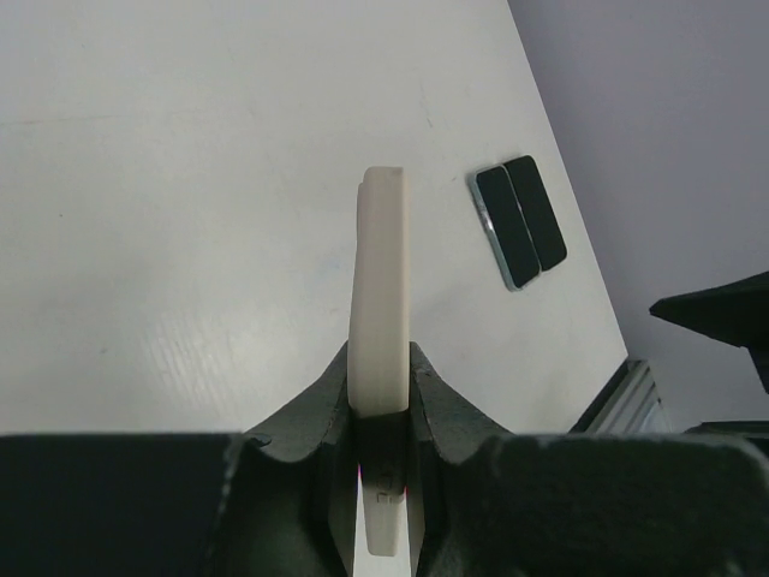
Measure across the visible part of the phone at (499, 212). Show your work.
True span ≈ 14.6 cm
Edge pixels: (485, 171), (525, 284)
Apparent span = √((525 - 485)² + (284 - 171)²) = 120 px
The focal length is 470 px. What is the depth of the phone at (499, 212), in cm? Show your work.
Depth = focal length · true span / apparent span = 470 · 14.6 / 120 = 57.2 cm
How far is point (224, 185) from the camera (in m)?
0.347
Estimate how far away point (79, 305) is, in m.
0.273
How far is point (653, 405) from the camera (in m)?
0.792
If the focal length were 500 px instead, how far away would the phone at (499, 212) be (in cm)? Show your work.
Depth = focal length · true span / apparent span = 500 · 14.6 / 120 = 60.8 cm
